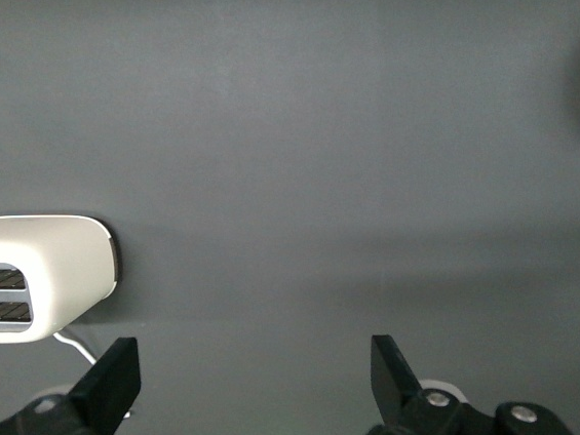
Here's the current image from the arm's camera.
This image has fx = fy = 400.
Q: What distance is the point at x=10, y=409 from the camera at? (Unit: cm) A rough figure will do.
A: It's about 68 cm away.
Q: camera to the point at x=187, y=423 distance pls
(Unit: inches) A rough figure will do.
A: Approximately 26 in.
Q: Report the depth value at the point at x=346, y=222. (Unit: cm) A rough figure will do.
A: About 57 cm.
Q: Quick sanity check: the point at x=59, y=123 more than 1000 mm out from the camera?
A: no
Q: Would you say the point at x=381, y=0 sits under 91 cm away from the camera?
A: yes
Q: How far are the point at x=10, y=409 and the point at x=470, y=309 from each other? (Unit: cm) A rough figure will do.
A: Estimated: 78 cm.
